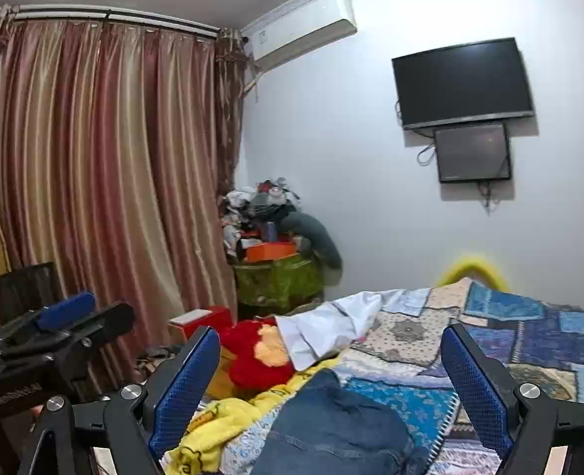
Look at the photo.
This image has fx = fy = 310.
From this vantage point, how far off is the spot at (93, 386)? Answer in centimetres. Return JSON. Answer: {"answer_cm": 139.0}
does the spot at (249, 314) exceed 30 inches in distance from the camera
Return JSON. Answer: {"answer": true}
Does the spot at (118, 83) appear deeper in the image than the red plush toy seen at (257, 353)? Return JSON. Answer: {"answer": true}
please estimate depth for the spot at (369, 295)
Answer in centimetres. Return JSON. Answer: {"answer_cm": 104.3}
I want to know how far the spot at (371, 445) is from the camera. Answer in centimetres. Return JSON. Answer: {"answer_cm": 36.4}
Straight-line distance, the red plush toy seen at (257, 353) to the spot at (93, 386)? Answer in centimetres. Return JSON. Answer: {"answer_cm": 140.4}
